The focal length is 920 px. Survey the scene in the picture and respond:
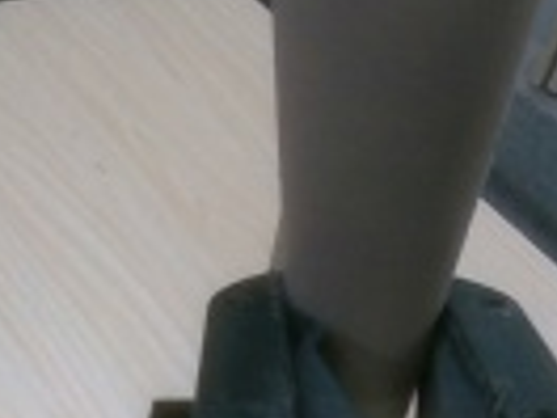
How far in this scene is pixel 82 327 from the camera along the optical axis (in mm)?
456

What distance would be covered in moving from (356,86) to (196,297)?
0.416 meters

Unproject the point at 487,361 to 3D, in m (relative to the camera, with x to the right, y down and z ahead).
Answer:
(0.020, 0.014, 0.085)

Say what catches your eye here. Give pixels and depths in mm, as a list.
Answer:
- spatula (411,99): 75 mm

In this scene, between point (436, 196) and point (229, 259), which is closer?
point (436, 196)

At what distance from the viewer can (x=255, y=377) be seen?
3.24 inches

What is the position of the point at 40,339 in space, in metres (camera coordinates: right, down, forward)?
(-0.117, 0.065, 0.446)

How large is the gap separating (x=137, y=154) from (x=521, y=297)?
0.805ft

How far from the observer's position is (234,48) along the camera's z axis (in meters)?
0.660

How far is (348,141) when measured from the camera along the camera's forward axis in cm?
8.0

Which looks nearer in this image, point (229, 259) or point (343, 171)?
point (343, 171)

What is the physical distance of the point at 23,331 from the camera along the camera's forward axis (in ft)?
1.470

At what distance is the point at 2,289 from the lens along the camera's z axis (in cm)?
46.5

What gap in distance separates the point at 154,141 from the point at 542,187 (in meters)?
1.454

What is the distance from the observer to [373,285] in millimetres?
90

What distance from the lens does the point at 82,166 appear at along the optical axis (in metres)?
0.543

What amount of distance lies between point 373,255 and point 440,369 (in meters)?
0.017
